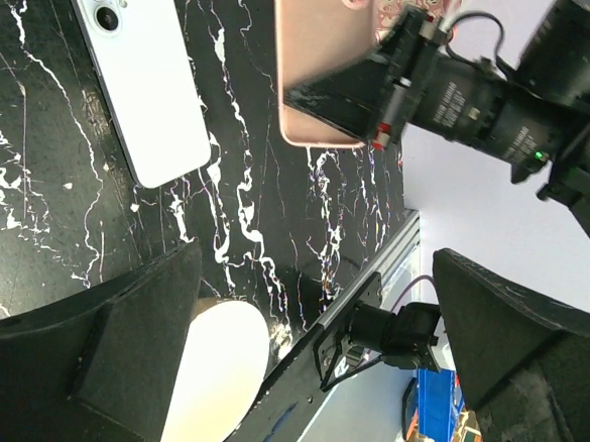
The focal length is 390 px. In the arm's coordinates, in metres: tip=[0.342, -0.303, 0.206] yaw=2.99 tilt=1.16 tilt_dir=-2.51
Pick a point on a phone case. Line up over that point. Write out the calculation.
Phone case: pixel (139, 59)
Spot straight below the gripper: (65, 205)
Error right in the image ≈ 0.051 m
Error up in the image ≈ 0.097 m
Image right, in the arm's axes = (cos(yaw), sin(yaw)) = (cos(2.99), sin(2.99)) = (-0.989, 0.151)
Image up, in the arm's axes = (-sin(yaw), cos(yaw)) = (-0.151, -0.989)
Move = error right · image right + error up · image up = 0.051 · (-0.989, 0.151) + 0.097 · (-0.151, -0.989) = (-0.065, -0.088) m
New position = tip + move = (0.342, -0.303) + (-0.065, -0.088) = (0.277, -0.391) m
Length of the move = √((-0.065)² + (-0.088)²) = 0.109 m
Lined up before moving (within 0.02 m)? 0.109 ≥ 0.02, so no
